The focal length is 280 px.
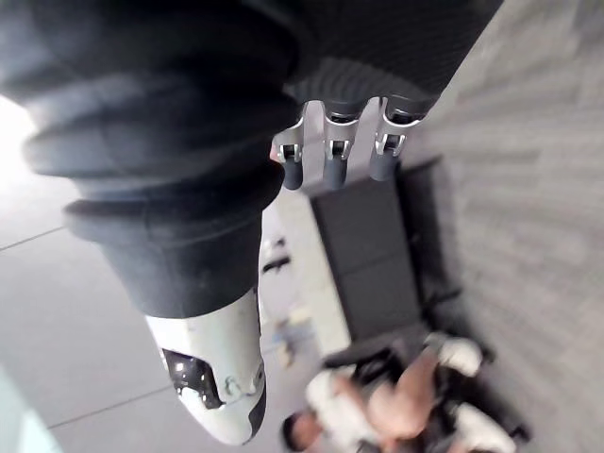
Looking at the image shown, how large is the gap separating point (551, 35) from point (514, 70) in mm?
113

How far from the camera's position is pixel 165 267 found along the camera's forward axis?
0.213ft

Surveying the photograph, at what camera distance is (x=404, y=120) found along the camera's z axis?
121 millimetres

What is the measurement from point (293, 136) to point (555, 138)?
30.52 inches

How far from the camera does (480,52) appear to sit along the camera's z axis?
2.458ft

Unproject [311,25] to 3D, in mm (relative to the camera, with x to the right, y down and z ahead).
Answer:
(4, -50, 67)

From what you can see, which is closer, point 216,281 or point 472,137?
point 216,281

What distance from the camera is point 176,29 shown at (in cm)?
4.4

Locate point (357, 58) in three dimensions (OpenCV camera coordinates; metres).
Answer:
(0.017, -0.050, 0.080)

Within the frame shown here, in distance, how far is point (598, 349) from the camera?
66.3cm

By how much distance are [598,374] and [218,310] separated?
1022 millimetres

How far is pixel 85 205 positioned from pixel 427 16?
13.5 cm

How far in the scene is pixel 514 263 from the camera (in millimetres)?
859

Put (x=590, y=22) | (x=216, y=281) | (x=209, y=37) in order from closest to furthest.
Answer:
(x=209, y=37), (x=216, y=281), (x=590, y=22)

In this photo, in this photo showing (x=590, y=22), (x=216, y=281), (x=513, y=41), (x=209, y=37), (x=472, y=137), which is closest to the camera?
(x=209, y=37)

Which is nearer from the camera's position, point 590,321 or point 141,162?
point 141,162

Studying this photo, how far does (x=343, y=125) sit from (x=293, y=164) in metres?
0.03

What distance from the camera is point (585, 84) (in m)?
0.53

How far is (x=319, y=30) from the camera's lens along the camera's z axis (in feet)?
0.23

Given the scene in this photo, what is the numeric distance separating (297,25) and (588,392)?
3.642 feet

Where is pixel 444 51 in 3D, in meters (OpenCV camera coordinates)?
(0.046, -0.057, 0.088)

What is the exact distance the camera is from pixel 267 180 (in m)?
0.06

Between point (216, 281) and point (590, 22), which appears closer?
point (216, 281)
